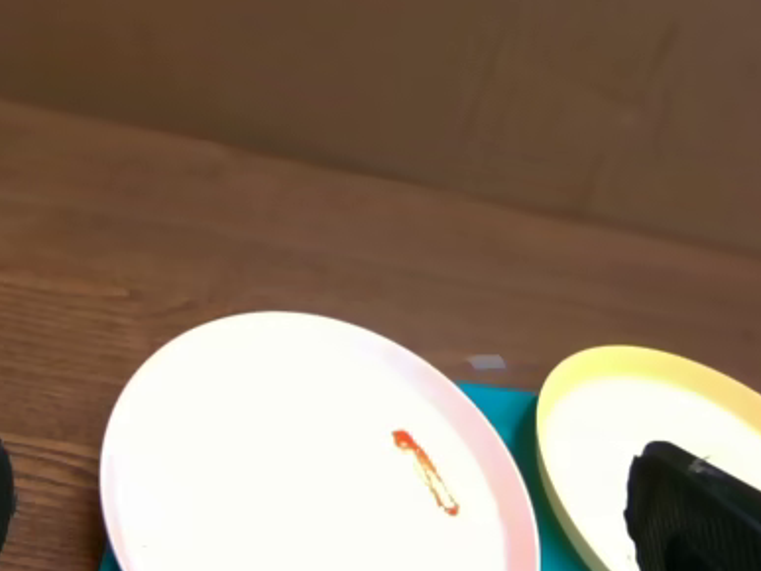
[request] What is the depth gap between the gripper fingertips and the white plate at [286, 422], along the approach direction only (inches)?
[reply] 6.5 in
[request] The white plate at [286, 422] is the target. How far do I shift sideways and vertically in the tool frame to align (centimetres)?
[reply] 1.7 cm left, then 13.7 cm down
